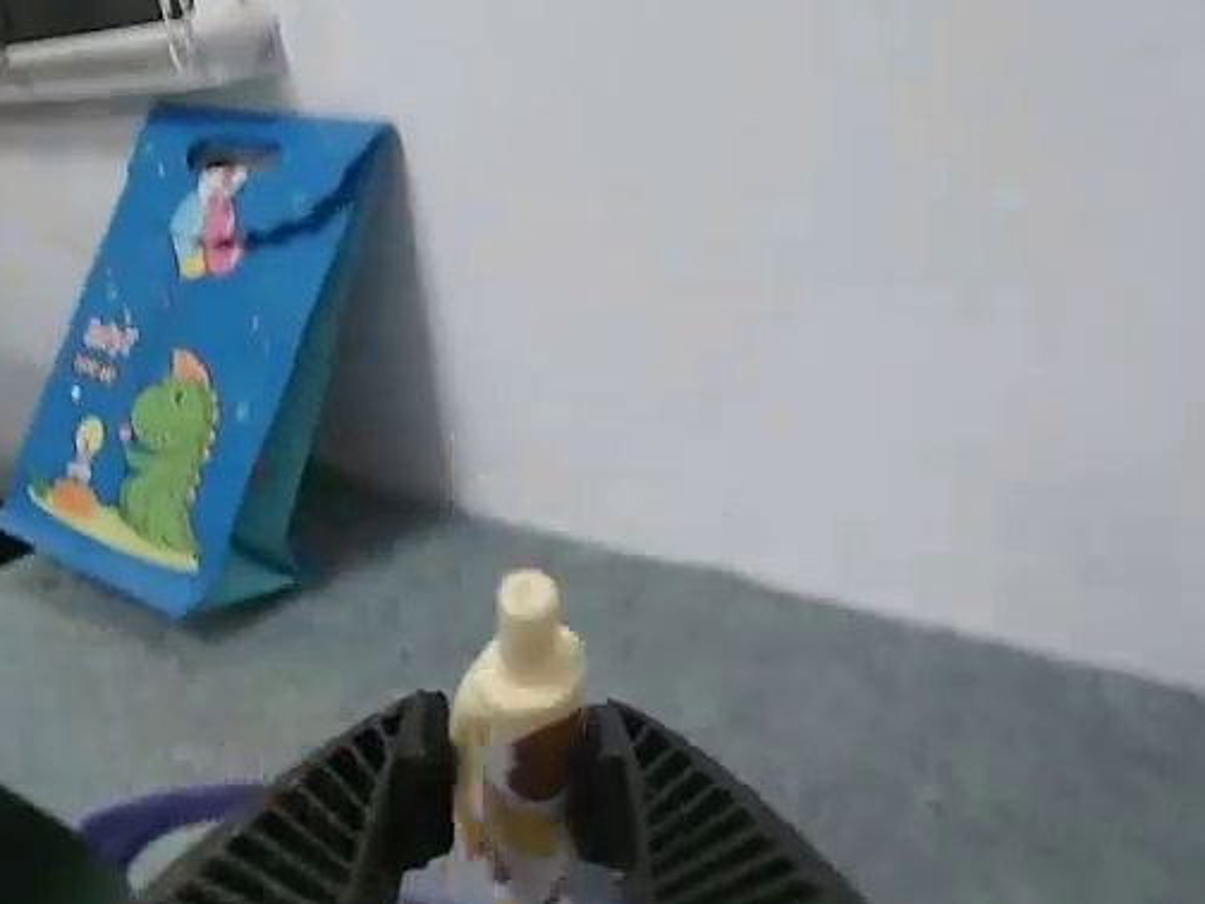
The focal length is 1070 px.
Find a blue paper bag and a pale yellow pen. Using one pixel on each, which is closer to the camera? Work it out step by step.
Blue paper bag: pixel (218, 347), depth ≈ 54.9 cm
Pale yellow pen: pixel (524, 661), depth ≈ 11.2 cm
Compare the depths: 11.2 < 54.9
Closer: pale yellow pen
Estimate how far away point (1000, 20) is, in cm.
35.5
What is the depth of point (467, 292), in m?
0.546
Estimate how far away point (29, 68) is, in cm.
64.8
